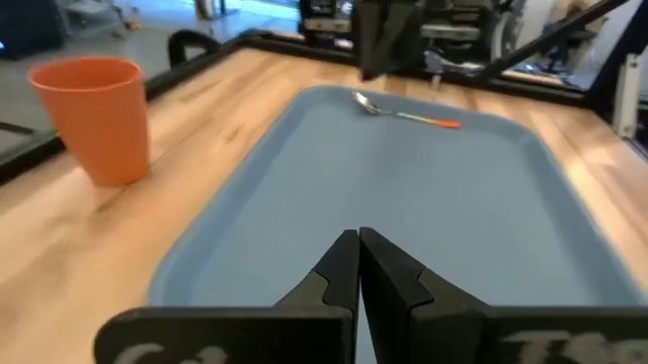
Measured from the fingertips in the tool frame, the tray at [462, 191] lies 0.14 m to the right, 0.08 m down and 0.26 m forward.
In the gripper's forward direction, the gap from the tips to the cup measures 0.18 m.
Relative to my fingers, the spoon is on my right.
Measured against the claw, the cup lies left.
